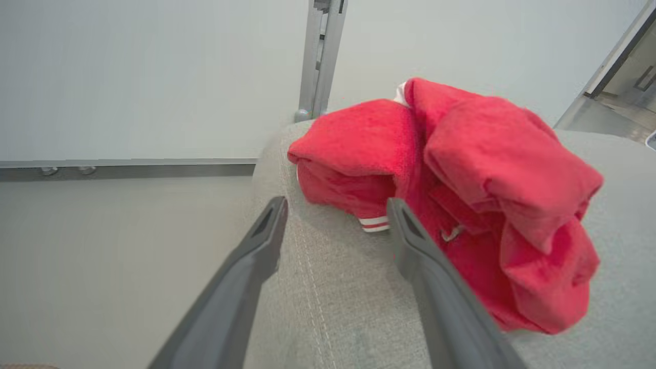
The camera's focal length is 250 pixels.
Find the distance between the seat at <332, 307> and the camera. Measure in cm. Approx. 19.9 cm.
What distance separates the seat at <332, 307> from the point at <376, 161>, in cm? Approx. 12.1 cm.
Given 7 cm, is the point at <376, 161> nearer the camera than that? No.
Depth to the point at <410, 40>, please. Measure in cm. Approx. 62.2 cm.
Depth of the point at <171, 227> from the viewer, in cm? Approx. 60.1 cm.
